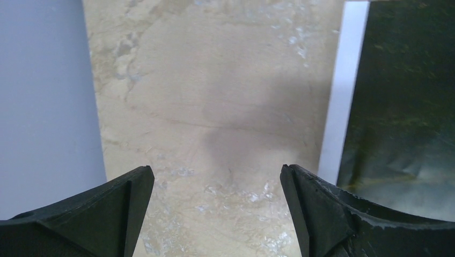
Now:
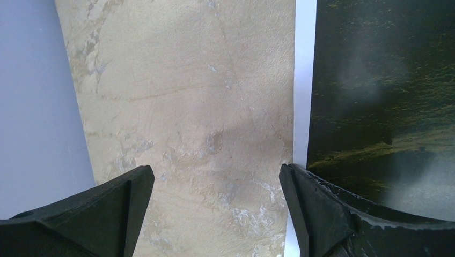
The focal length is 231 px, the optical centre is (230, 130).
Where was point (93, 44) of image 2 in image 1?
[129, 46]
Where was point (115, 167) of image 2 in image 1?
hidden
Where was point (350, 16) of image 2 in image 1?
out of view
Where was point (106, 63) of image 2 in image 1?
[144, 73]
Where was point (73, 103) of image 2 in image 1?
[90, 102]
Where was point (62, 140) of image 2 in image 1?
[72, 140]
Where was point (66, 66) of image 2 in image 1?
[84, 59]
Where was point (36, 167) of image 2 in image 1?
[44, 172]
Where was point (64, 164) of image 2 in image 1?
[73, 167]
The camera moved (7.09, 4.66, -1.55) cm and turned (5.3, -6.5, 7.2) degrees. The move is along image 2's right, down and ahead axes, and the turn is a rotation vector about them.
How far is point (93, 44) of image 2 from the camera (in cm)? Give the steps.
Same point in image 1: (129, 46)
Lens distortion: small
With the camera's turn undone = (129, 46) rotated by (-5.3, 6.5, -7.2) degrees = (153, 83)
Parallax in x = 153 - 93 = 60 px
Pixels from centre = 153 - 230 = -77 px
Depth = (focal length * move right - pixels from centre * move ahead) / parallax = (231 * 7.09 - (-77) * (-1.55)) / 60 = (1637.79 - 119.35) / 60 = 1518.44 / 60 = 25.3 cm
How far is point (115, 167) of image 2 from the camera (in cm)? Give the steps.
Same point in image 1: hidden, so can't triangulate
Depth: about 26.0 cm
